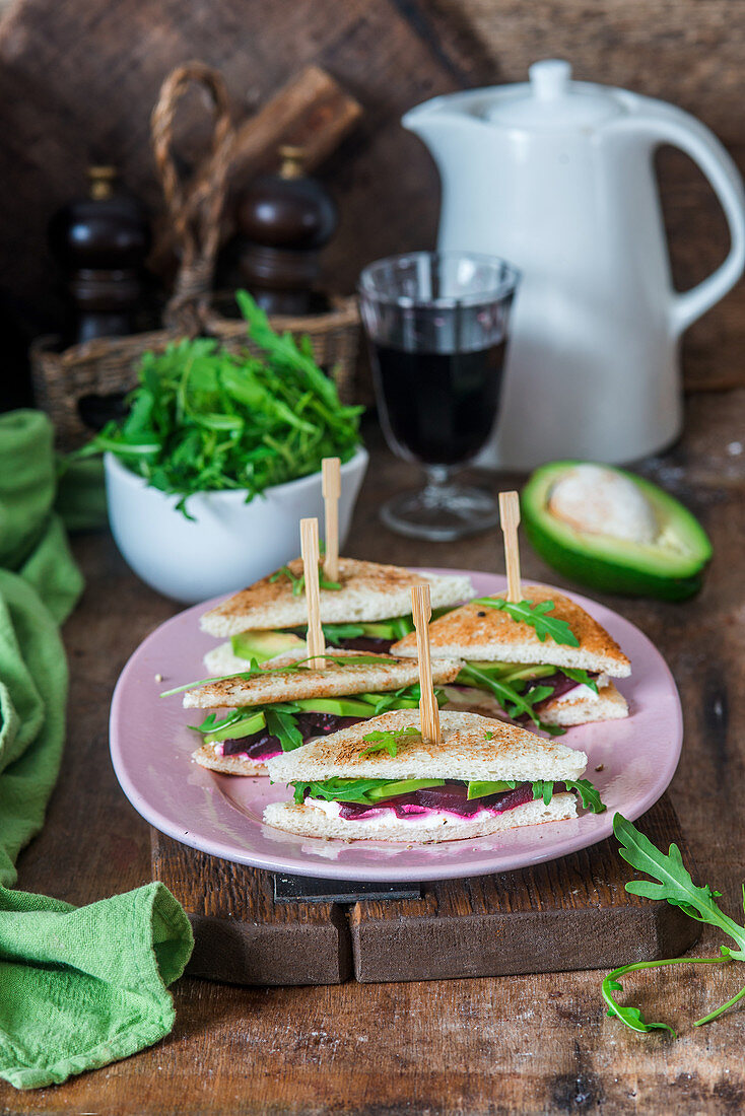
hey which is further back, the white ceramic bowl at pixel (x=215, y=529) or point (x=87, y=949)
The white ceramic bowl at pixel (x=215, y=529).
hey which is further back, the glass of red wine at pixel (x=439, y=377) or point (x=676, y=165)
Point (x=676, y=165).
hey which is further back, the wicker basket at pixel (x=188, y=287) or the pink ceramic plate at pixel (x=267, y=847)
The wicker basket.
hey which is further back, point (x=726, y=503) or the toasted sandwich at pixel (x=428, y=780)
Point (x=726, y=503).
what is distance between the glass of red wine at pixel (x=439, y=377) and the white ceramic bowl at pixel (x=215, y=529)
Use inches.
~7.0 in.
